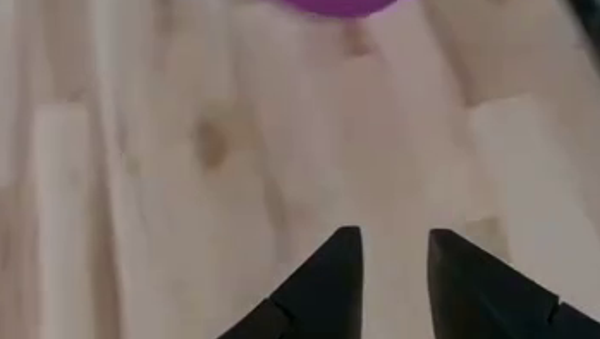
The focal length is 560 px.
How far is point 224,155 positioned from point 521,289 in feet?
0.93

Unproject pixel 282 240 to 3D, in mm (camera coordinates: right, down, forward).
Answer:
(-9, 40, 320)

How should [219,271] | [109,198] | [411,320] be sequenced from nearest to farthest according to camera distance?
[411,320] → [219,271] → [109,198]

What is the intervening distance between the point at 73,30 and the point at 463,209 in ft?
0.96

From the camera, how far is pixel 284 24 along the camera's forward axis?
38.5 cm

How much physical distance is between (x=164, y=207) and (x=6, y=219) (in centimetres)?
9.6

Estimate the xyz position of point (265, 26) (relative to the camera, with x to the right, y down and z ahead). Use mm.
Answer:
(-23, -98, 386)

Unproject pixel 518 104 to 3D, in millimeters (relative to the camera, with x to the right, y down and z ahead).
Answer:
(137, -41, 338)

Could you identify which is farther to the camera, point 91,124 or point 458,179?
point 91,124

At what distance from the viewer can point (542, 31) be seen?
358 millimetres

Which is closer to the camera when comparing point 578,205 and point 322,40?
point 578,205

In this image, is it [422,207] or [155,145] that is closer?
[422,207]

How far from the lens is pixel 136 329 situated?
1.014 ft

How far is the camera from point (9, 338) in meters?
0.32

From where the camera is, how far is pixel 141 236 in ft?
1.09

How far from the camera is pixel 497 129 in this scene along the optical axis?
1.091ft

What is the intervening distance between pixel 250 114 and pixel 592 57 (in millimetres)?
224

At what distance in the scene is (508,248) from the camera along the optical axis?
30.2 centimetres

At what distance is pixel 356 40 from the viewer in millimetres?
373

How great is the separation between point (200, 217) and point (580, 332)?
28.4 centimetres

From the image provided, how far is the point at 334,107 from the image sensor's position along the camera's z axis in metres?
0.35

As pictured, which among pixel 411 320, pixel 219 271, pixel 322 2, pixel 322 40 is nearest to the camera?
pixel 322 2

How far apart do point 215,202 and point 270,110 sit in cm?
6.8
